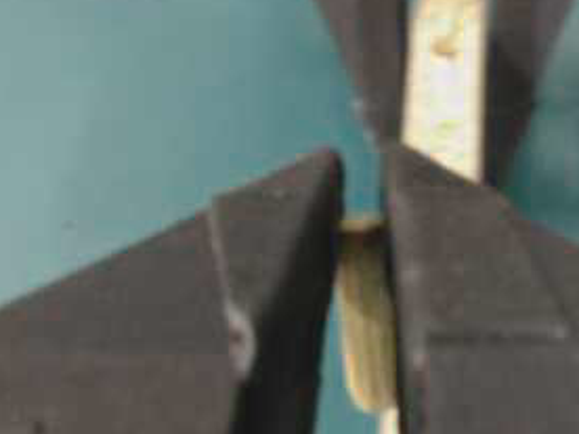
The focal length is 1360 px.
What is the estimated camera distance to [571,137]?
0.358 meters

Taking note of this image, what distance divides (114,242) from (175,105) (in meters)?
0.049

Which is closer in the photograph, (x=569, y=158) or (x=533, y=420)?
(x=533, y=420)

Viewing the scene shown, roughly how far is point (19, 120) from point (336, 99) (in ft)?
0.296

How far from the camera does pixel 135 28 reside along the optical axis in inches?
16.08

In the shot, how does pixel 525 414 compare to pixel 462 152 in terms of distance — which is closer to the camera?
pixel 525 414

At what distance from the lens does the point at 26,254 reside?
356 millimetres

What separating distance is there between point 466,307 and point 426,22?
0.807ft

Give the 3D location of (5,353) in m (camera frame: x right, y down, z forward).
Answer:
(-0.017, 0.008, 0.085)

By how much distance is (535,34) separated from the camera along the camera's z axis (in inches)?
13.08

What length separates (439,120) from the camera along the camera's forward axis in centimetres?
31.1

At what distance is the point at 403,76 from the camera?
334mm

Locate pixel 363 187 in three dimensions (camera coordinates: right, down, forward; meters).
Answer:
(0.019, -0.008, 0.352)

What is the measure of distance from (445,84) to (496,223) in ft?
0.688

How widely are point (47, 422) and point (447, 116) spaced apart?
241 mm

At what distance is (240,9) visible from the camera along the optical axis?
1.335ft

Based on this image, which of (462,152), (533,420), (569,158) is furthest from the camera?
(569,158)

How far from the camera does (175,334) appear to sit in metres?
0.089

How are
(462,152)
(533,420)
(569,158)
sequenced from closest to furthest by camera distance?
(533,420) < (462,152) < (569,158)

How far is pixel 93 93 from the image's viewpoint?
39.3 cm

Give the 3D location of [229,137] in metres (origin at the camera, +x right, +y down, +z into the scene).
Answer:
(-0.016, -0.022, 0.372)

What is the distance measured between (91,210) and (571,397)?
0.292 m
